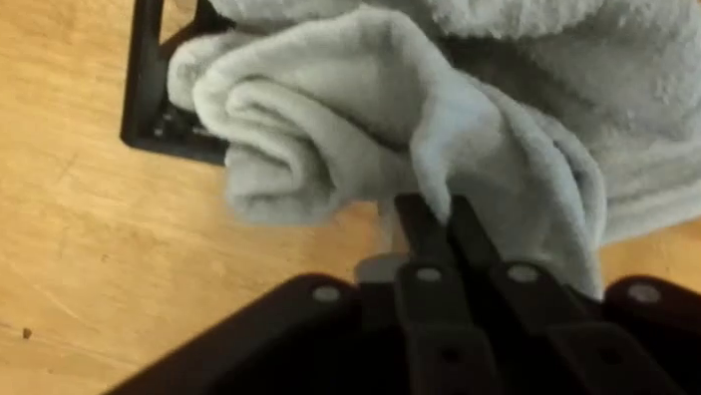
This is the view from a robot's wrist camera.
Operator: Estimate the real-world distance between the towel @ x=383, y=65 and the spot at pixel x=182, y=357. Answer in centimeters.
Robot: 9.5
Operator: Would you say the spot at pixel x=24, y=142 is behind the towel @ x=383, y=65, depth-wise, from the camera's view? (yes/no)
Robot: yes
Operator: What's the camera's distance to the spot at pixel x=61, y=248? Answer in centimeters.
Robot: 35.5
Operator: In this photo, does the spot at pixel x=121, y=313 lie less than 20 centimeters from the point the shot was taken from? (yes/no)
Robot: no
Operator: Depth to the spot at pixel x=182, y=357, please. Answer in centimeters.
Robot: 10.4
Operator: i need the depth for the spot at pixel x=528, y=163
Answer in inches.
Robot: 6.6
